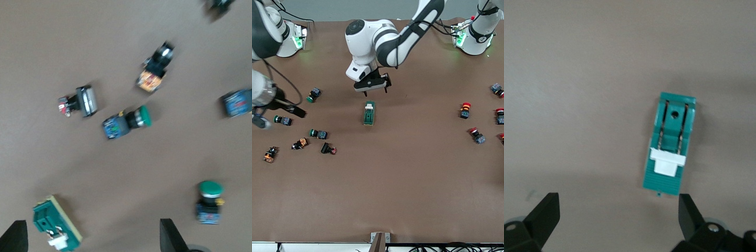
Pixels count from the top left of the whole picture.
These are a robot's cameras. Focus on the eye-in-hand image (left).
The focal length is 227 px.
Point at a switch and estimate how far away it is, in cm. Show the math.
Location: (57, 224)
Opposite edges: (38, 203), (72, 250)
Size in pixels = sqrt((72 - 38)^2 + (250 - 203)^2) = 58 px
Real size ≈ 12.3 cm
Depth = focal length * real size / size in pixels = 227 * 12.3 / 58 = 48.1 cm
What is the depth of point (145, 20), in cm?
34.9
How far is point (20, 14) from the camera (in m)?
0.37
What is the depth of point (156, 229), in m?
0.47
